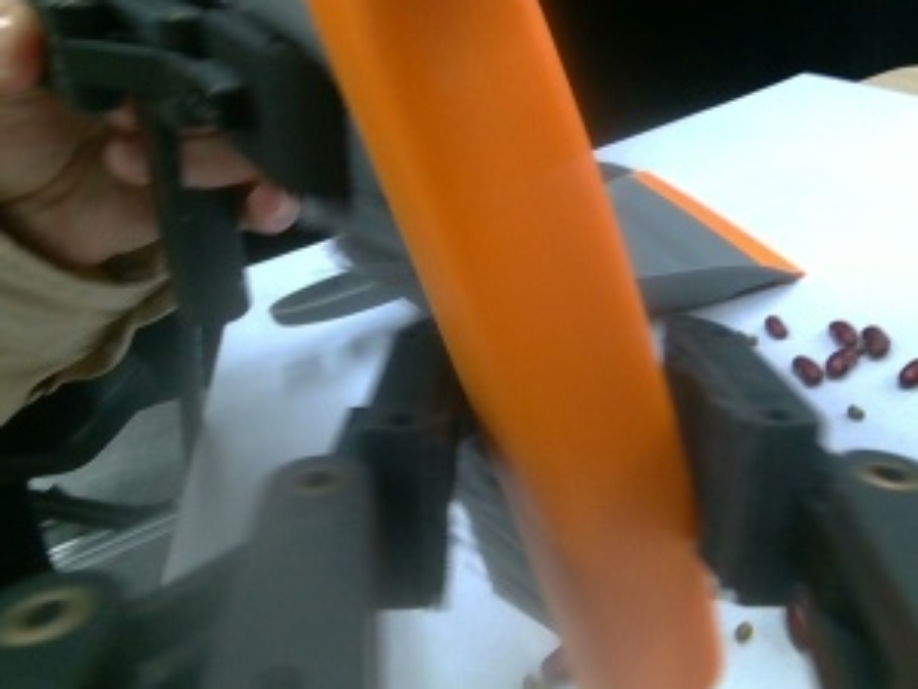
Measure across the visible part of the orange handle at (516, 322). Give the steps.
Real size ~ 2.4 cm
Edge pixels: (451, 349), (630, 278)
Size in pixels = sqrt((630 - 451)**2 + (349 - 278)**2) = 193 px
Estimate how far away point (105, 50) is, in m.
0.113
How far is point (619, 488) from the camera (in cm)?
8.5
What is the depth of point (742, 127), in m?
0.497
